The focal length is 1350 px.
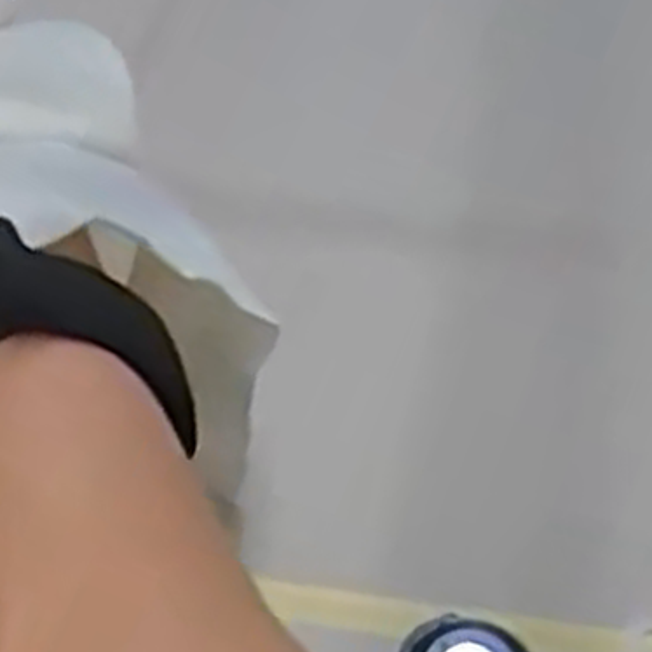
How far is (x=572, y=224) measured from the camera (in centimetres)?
73.5

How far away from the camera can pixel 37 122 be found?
0.884 feet

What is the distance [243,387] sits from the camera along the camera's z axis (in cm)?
29.7

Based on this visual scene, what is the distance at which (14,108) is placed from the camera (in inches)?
10.67

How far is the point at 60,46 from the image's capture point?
0.28 meters

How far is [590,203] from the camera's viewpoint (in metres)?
0.71

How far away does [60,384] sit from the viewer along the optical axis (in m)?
0.22

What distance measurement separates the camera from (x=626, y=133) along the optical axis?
63.7 cm

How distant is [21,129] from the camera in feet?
0.88
